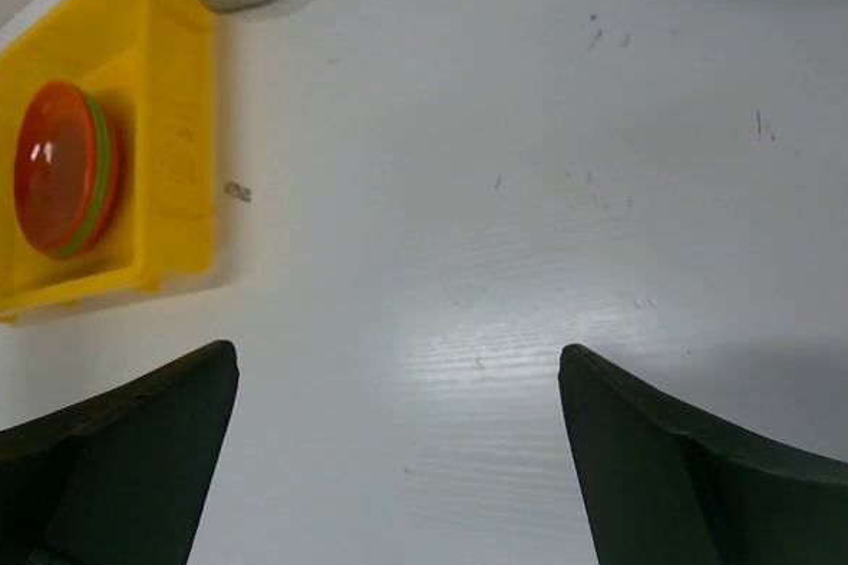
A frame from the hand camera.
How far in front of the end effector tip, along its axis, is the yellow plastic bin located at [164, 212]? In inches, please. 7.6 inches
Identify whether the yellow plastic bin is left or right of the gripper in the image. left
